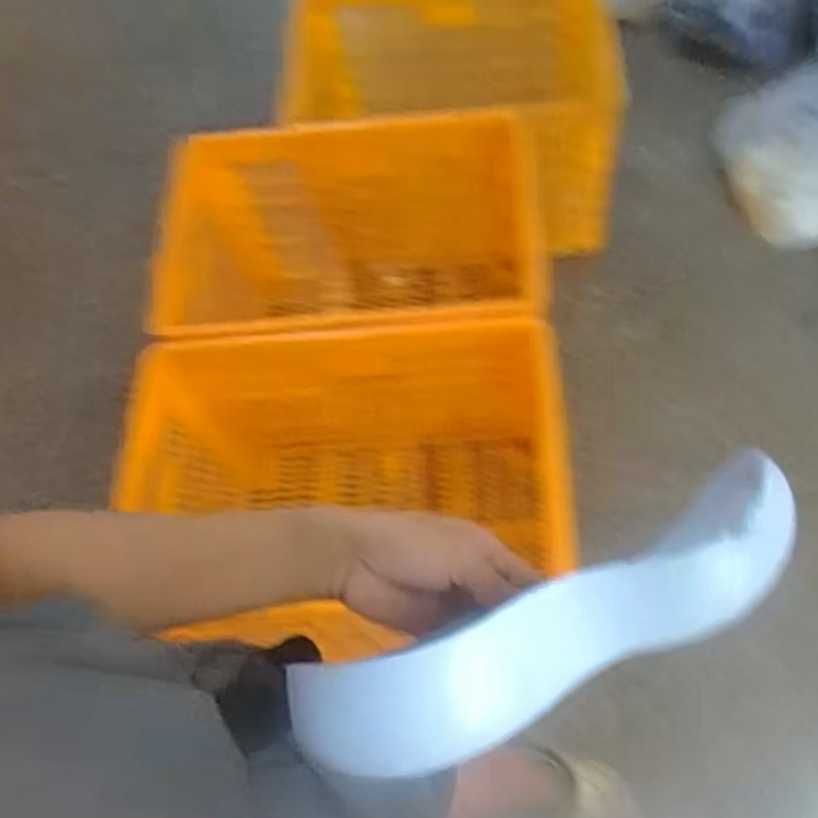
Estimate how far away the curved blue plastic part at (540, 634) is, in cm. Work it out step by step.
Edge pixels: (301, 752), (798, 516)
Real size ≈ 25.5 cm
Size in pixels = √((798 - 301)² + (752 - 516)²) = 550 px
Focal length ≈ 690 px
Distance = focal length × real size / size in pixels = 690 × 25.5 / 550 = 32.0 cm
